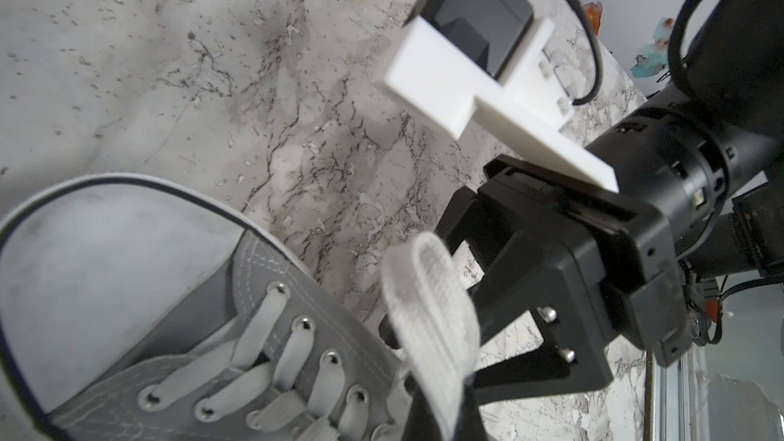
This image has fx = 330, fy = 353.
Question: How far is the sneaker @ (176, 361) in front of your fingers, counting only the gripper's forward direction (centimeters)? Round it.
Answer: 1

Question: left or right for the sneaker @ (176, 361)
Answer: left

